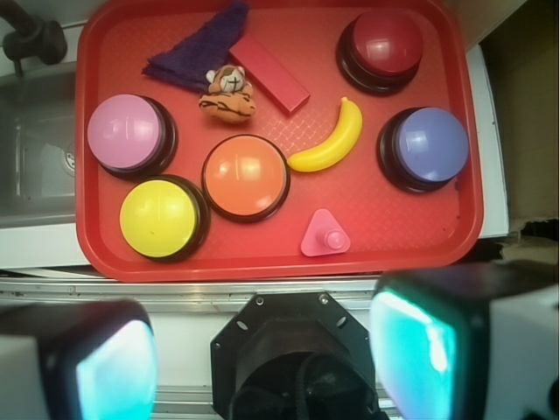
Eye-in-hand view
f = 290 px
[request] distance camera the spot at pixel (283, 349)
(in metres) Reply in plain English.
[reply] 0.206 m.
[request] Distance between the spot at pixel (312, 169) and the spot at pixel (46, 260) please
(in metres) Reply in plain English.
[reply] ~0.291 m
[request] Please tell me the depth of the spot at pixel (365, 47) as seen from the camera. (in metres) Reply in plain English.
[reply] I'd estimate 0.266 m.
